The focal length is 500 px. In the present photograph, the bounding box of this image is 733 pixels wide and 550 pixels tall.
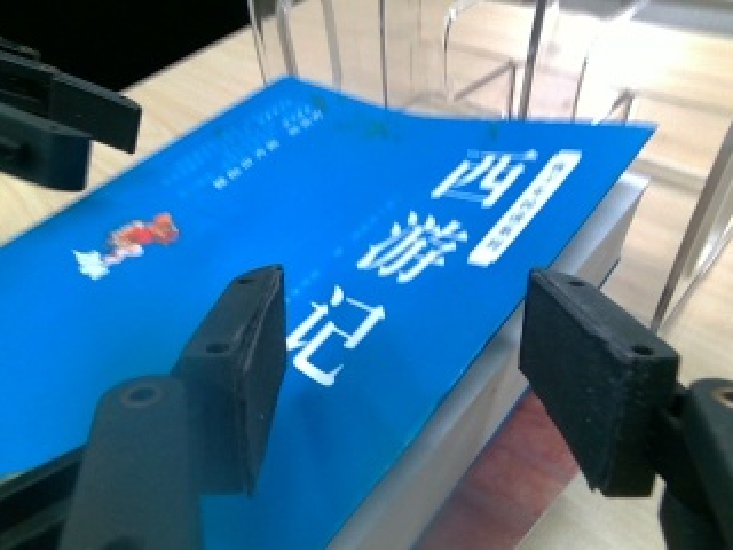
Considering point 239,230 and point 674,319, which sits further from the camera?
point 674,319

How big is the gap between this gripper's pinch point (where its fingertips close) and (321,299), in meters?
0.044

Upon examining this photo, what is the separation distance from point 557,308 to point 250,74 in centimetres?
45.7

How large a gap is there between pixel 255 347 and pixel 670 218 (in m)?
0.276

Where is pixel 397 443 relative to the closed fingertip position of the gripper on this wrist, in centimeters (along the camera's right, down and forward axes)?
(-0.1, 3.2, 0.2)

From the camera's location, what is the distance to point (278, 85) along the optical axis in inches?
8.94

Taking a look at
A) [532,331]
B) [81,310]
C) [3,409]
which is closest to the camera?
[532,331]

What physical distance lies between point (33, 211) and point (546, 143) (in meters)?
0.366

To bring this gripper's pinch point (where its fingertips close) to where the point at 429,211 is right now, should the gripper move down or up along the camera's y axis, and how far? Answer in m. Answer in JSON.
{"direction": "up", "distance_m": 0.028}

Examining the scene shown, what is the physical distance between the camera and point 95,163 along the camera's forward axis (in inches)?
15.78

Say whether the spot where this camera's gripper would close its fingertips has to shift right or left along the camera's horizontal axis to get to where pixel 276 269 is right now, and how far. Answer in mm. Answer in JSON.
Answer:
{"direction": "left", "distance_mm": 25}

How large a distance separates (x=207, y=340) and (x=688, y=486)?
68 mm

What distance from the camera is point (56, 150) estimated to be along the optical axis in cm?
16.9

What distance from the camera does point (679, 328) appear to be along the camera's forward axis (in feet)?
0.753

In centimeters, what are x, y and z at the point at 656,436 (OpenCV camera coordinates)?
(4.1, 2.3, 7.1)

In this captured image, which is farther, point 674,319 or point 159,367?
point 674,319

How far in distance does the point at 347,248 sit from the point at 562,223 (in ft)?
0.224

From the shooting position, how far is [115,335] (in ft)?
0.499

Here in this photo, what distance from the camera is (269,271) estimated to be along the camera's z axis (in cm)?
9.5

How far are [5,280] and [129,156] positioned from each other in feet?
0.850

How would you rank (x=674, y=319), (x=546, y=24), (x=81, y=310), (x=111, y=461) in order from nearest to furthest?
1. (x=111, y=461)
2. (x=81, y=310)
3. (x=546, y=24)
4. (x=674, y=319)

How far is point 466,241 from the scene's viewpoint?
6.19 inches

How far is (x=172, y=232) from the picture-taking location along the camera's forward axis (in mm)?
179

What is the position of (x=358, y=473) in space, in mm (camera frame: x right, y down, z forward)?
(-2, 44, 111)

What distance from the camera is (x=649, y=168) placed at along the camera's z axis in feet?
1.003

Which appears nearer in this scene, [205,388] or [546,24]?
[205,388]

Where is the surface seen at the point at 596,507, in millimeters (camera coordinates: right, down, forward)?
(86, 87, 186)
